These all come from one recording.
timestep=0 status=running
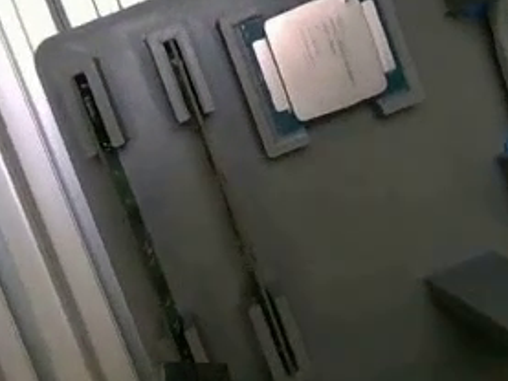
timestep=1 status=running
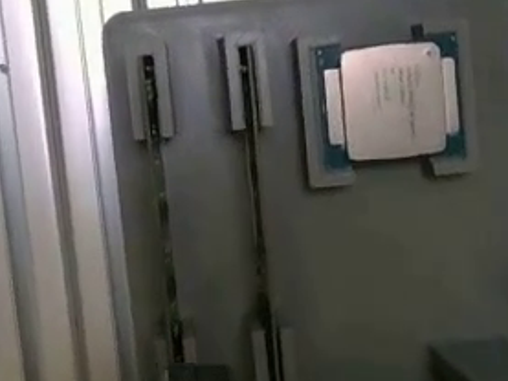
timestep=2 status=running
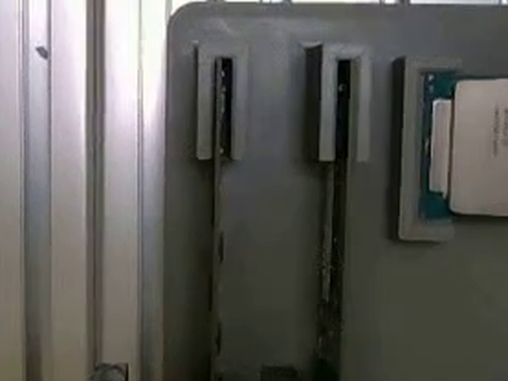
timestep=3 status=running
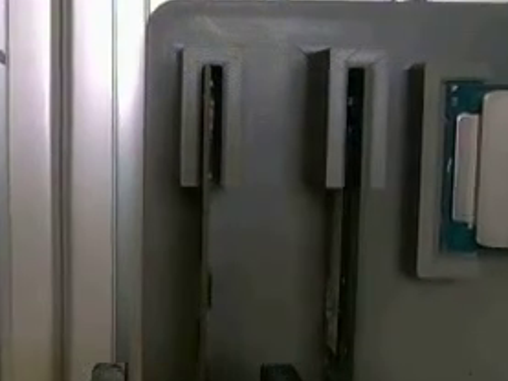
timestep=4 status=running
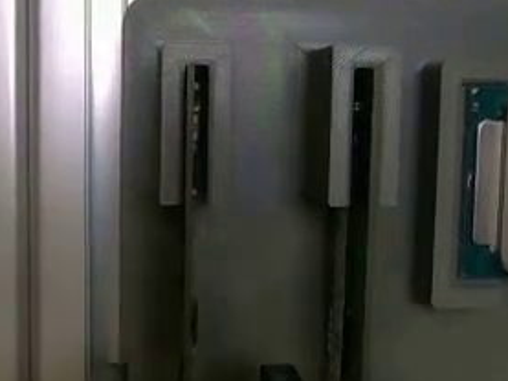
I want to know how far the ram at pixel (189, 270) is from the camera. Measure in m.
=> 0.172 m
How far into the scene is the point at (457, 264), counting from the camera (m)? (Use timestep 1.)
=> 0.304 m
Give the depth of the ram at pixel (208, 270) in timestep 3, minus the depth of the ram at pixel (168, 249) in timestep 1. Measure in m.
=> -0.083 m
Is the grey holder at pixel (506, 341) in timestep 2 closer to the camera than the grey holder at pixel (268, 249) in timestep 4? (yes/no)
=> no
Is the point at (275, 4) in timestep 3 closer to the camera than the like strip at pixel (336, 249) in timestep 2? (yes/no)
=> yes
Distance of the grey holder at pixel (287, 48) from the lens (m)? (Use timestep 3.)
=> 0.203 m
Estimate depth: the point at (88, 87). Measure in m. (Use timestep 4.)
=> 0.181 m
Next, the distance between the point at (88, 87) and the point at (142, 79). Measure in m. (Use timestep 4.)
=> 0.016 m
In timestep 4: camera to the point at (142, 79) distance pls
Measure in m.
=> 0.174 m
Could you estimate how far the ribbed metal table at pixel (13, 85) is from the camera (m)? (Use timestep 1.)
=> 0.283 m
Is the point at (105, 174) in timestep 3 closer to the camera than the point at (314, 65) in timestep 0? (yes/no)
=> yes
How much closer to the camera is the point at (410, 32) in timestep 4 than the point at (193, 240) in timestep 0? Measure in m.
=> 0.111 m
